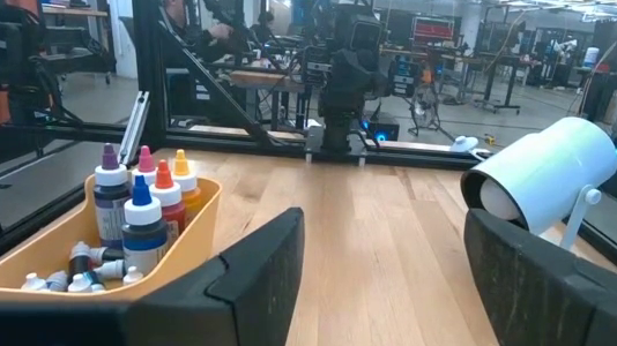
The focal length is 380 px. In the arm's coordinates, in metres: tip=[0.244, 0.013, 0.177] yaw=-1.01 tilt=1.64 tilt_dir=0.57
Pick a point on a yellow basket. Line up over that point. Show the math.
Yellow basket: pixel (42, 256)
Going straight down, the gripper lands: below the picture
Gap right in the picture ≈ -0.270 m
Gap up in the picture ≈ 0.189 m
Picture right, in the arm's axes = (cos(yaw), sin(yaw)) = (cos(-1.01), sin(-1.01)) = (0.532, -0.847)
Picture up, in the arm's axes = (-sin(yaw), cos(yaw)) = (0.847, 0.532)
Move = gap right × picture right + gap up × picture up = -0.270 × (0.532, -0.847) + 0.189 × (0.847, 0.532) = (0.016, 0.329) m
Target = tip + move = (0.244, 0.013) + (0.016, 0.329) = (0.260, 0.342) m
Length of the move = √(0.016² + 0.329²) = 0.329 m
Lined up already (within 0.02 m)? 0.329 ≥ 0.02, so no
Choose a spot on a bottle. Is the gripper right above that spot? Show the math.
Bottle: pixel (111, 172)
Going straight down, the gripper lands: below the picture
Gap right in the picture ≈ -0.238 m
Gap up in the picture ≈ 0.244 m
Picture right, in the arm's axes = (cos(yaw), sin(yaw)) = (cos(-1.01), sin(-1.01)) = (0.532, -0.847)
Picture up, in the arm's axes = (-sin(yaw), cos(yaw)) = (0.847, 0.532)
Move = gap right × picture right + gap up × picture up = -0.238 × (0.532, -0.847) + 0.244 × (0.847, 0.532) = (0.080, 0.331) m
Target = tip + move = (0.244, 0.013) + (0.080, 0.331) = (0.324, 0.344) m
Length of the move = √(0.080² + 0.331²) = 0.341 m
Lined up (within 0.02 m)? 0.341 ≥ 0.02, so no
